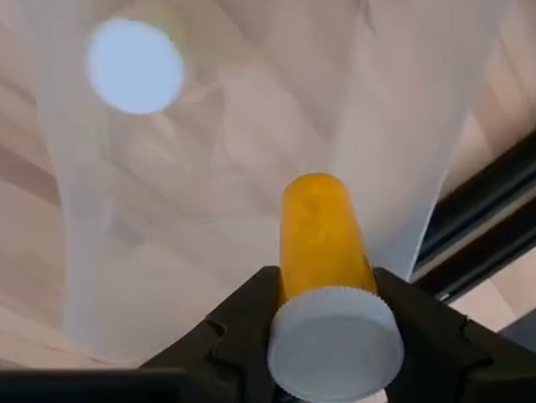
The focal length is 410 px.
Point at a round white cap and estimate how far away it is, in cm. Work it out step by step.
Location: (134, 55)
Edges: (87, 65), (183, 65)
Size in the image = 183 − 87 = 96 px
Real size ≈ 2.8 cm
Distance = focal length × real size / size in the image = 410 × 2.8 / 96 = 12.0 cm
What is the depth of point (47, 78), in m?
0.18
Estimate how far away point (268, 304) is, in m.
0.08
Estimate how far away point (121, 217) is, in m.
0.22
